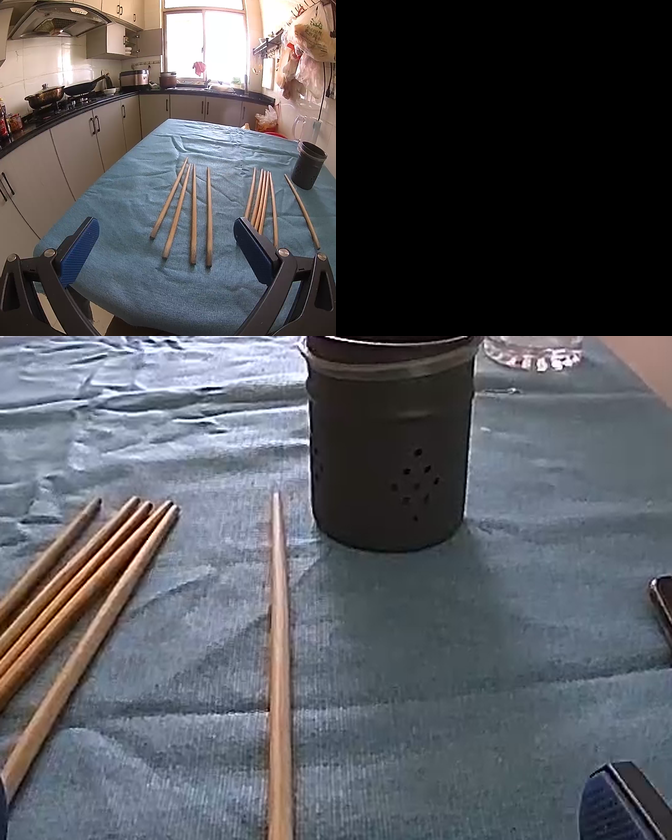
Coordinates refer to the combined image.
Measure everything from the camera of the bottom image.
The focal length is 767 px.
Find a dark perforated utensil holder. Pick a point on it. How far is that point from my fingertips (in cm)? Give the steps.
Where the fingertips would meet: at (298, 764), depth ≈ 12.9 cm
Dark perforated utensil holder: at (391, 429), depth ≈ 31.6 cm
Forward = object depth − fingertip depth = 31.6 − 12.9 = 18.7 cm
Right of the fingertips ≈ 4.0 cm
Down from the fingertips ≈ -8.9 cm
Straight-line distance = √(forward² + right² + down²) = √(18.7² + 4.0² + (-8.9)²) = 21.1 cm
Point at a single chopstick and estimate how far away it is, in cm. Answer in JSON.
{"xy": [279, 702], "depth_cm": 26.2}
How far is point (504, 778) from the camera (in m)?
0.236
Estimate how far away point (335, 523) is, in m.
0.354
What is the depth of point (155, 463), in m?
0.432
